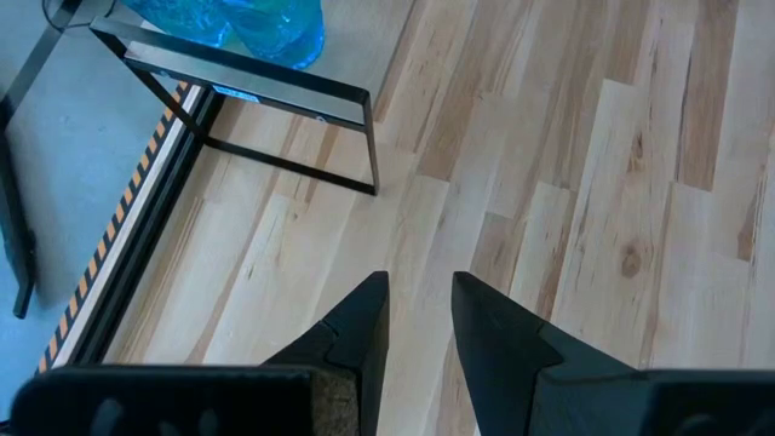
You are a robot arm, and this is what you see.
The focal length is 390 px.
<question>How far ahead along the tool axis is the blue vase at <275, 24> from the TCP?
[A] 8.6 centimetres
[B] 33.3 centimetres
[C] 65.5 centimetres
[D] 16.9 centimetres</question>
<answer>[D]</answer>
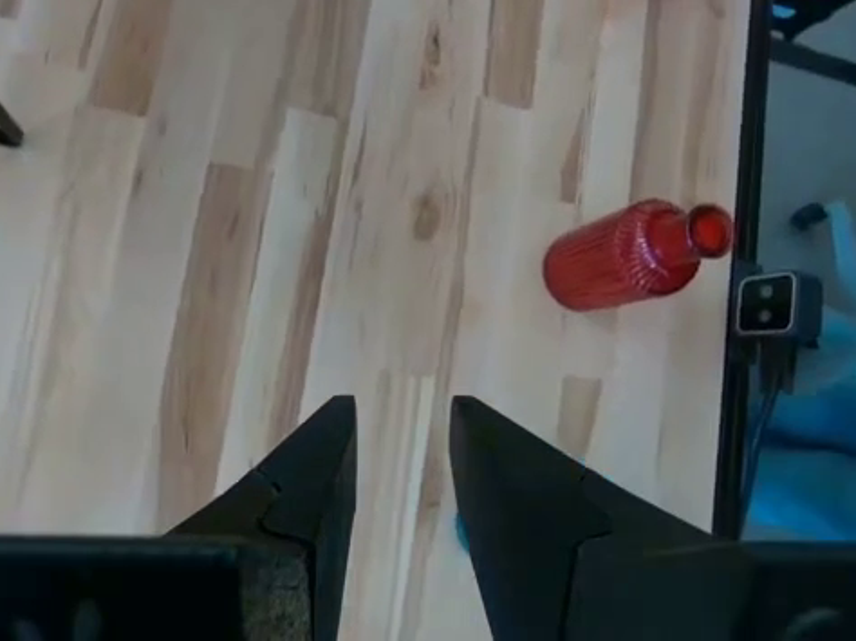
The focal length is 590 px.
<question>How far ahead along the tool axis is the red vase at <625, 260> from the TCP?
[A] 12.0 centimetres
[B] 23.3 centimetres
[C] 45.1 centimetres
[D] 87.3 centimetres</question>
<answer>[B]</answer>
